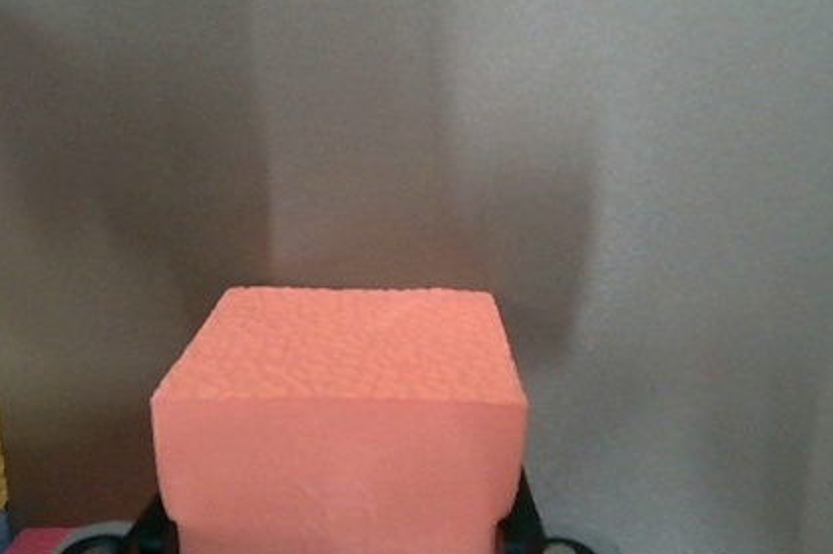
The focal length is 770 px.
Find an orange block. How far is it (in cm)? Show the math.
Position in the image: (342, 427)
Endpoints: (162, 489), (513, 489)
Size in the image = 513 - 162 = 351 px
Real size: about 5.6 cm
Depth = focal length * real size / size in the image = 770 * 5.6 / 351 = 12.3 cm
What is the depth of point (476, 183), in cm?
16.9
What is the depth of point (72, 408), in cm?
18.8
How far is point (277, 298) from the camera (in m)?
0.165
